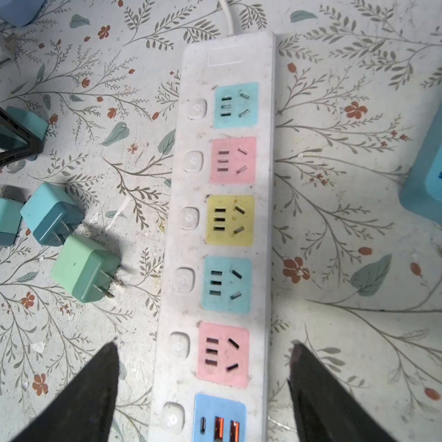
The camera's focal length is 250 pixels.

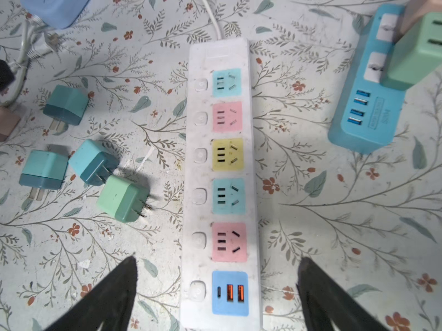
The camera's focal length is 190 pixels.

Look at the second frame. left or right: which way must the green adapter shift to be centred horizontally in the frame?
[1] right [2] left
2
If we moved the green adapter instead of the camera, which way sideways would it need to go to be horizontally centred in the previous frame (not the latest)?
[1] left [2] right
2
